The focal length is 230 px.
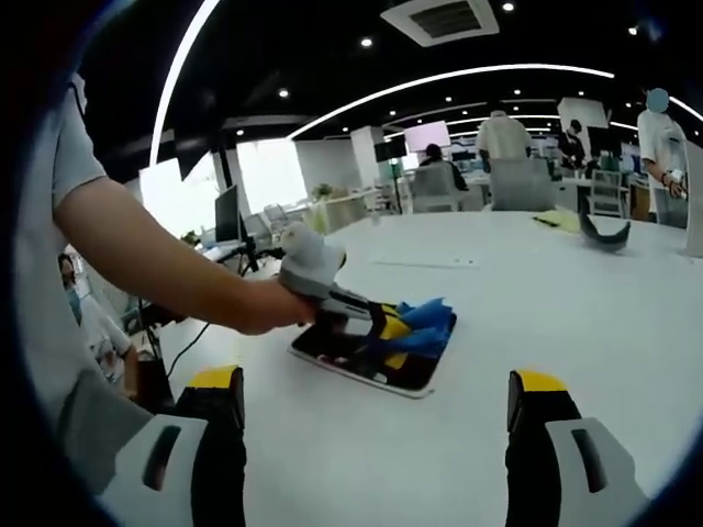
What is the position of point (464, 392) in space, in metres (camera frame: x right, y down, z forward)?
(0.106, 0.134, 0.209)

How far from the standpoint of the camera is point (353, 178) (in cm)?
635.8

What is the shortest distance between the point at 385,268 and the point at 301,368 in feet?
1.117

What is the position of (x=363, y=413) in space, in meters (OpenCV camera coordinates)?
(-0.003, 0.157, 0.217)

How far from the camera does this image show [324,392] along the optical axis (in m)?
0.255

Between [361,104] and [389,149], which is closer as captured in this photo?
[389,149]

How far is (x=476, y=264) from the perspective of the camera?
1.592ft

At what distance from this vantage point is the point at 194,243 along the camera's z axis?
2303mm

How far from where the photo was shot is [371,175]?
569.8 cm

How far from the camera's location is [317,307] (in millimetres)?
264

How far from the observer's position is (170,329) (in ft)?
1.622

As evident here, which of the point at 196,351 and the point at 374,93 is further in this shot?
the point at 374,93

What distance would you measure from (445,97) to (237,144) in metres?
4.739

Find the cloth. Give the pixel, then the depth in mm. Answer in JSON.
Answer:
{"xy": [423, 325], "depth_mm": 303}

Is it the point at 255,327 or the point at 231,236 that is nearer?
the point at 255,327

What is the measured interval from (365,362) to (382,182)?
522.7 cm

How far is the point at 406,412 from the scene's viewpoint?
8.13 inches

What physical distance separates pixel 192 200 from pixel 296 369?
14.976 feet
